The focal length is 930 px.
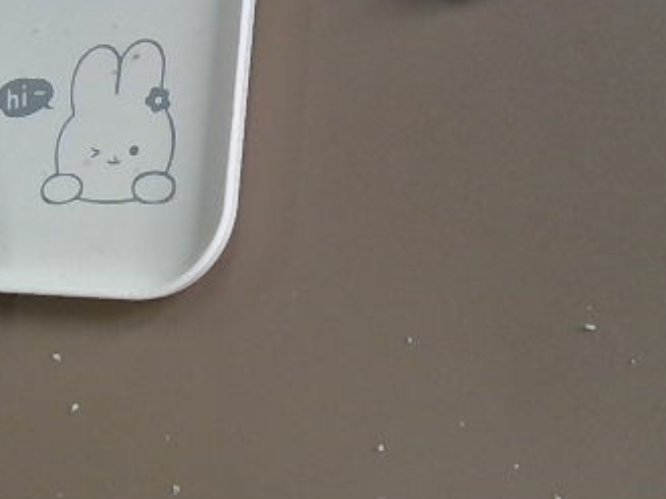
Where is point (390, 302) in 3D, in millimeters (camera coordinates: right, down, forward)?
(18, 17, 300)

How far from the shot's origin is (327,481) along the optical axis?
11.73 inches

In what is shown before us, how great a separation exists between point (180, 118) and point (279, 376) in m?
0.101

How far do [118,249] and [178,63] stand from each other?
2.84 inches

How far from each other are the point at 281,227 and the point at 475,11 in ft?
0.309

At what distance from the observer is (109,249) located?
0.338m

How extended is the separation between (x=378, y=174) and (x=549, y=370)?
3.21 inches

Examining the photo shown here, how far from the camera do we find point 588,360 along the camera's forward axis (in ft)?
0.907

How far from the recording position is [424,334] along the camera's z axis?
0.965 ft

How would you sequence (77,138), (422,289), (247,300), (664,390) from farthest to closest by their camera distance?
(77,138), (247,300), (422,289), (664,390)

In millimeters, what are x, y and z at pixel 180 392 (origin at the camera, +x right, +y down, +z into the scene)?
(-53, 50, 321)

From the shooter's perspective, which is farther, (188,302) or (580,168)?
(188,302)

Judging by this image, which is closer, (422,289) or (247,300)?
(422,289)

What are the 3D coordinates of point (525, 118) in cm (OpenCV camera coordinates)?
(5.9, -4.0, 29.3)

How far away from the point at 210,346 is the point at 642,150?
151mm

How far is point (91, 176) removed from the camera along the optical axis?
0.346m

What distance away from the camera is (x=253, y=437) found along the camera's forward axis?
30.9 centimetres

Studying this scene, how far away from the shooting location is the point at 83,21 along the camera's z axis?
0.358m

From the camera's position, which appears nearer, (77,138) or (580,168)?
(580,168)

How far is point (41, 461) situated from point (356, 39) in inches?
7.47

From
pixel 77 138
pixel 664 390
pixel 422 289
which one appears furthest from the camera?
pixel 77 138

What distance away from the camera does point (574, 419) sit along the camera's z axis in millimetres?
275

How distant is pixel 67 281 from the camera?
0.340m
